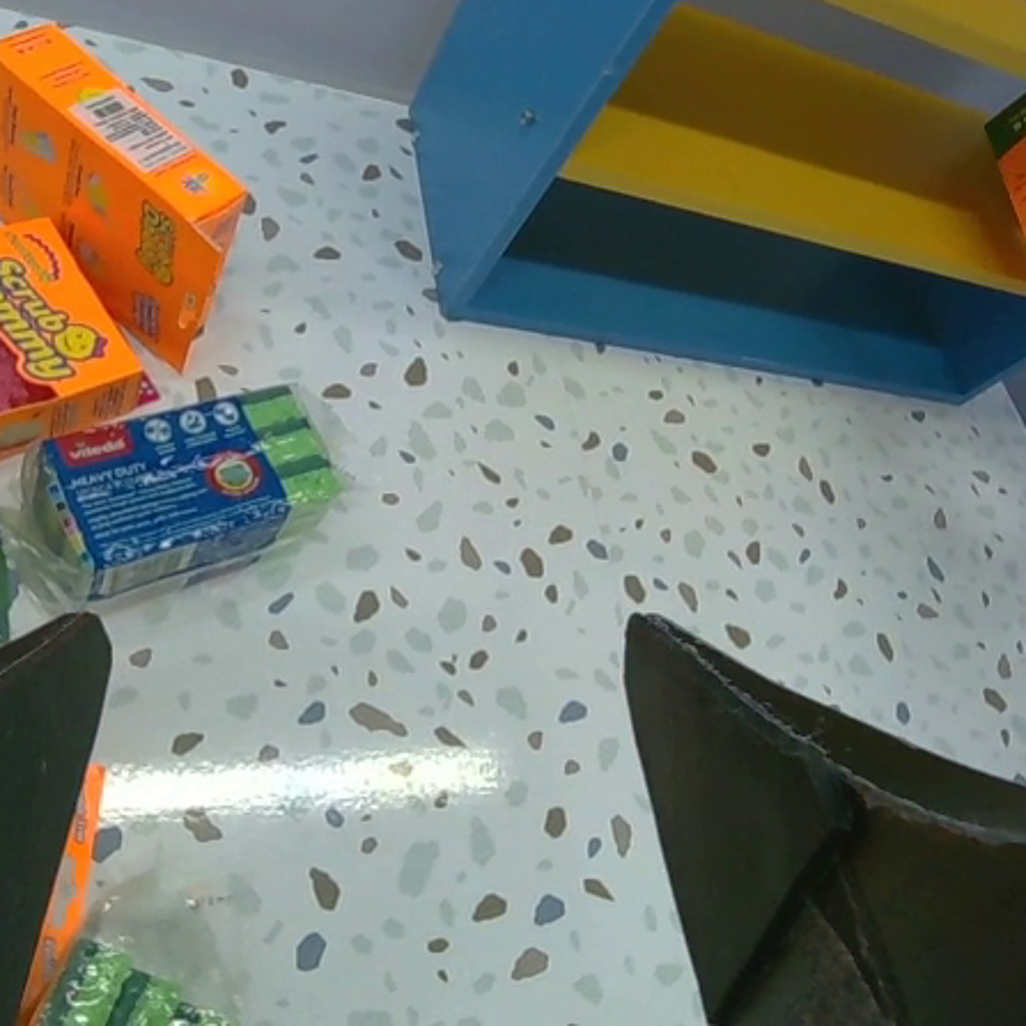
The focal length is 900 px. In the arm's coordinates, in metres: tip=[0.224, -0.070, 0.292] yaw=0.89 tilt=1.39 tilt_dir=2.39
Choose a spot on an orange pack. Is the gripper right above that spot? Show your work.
Orange pack: pixel (79, 152)
Where the gripper would land: (143, 858)
Offset right in the image ≈ -0.083 m
Offset up in the image ≈ 0.297 m
Image right, in the arm's axes = (cos(yaw), sin(yaw)) = (cos(0.89), sin(0.89)) = (0.629, 0.777)
Image up, in the arm's axes = (-sin(yaw), cos(yaw)) = (-0.777, 0.629)
Move = offset right × image right + offset up × image up = -0.083 × (0.629, 0.777) + 0.297 × (-0.777, 0.629) = (-0.283, 0.122) m
New position = tip + move = (0.224, -0.070) + (-0.283, 0.122) = (-0.059, 0.052) m
Length of the move = √((-0.283)² + 0.122²) = 0.308 m
Lined up (within 0.02 m)? 0.308 ≥ 0.02, so no
